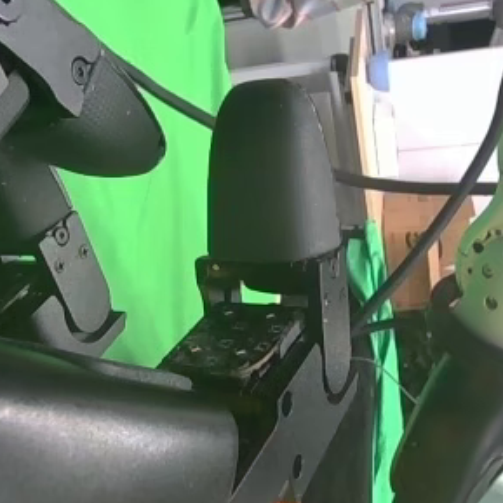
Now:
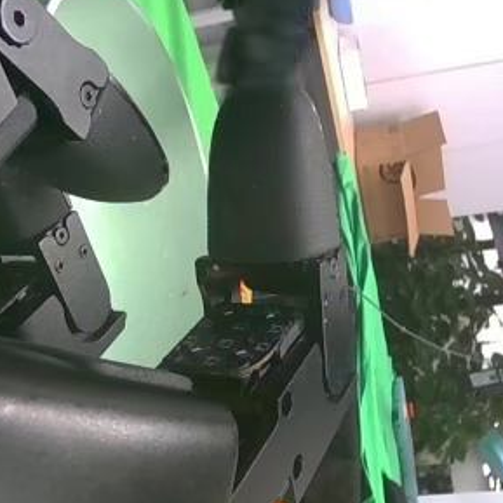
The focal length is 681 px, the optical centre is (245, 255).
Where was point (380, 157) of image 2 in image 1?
[407, 225]
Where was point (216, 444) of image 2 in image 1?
on the gripper
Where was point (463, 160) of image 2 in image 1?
hidden
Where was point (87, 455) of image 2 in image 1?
on the gripper
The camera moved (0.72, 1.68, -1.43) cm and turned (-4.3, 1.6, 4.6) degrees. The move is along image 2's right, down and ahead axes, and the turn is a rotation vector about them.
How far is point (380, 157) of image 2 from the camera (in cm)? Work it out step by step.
Match in image 1: (407, 225)
Lens distortion: small
Without the rotation = (407, 225) rotated by (4.3, -1.6, -4.6) degrees = (383, 162)
Shift in y = 162 - 157 = 5 px, too small to triangulate
Estimated depth ~ 224.4 cm
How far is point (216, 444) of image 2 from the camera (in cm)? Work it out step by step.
Match in image 1: it moves with the camera, so can't triangulate
Estimated depth ~ 7.5 cm
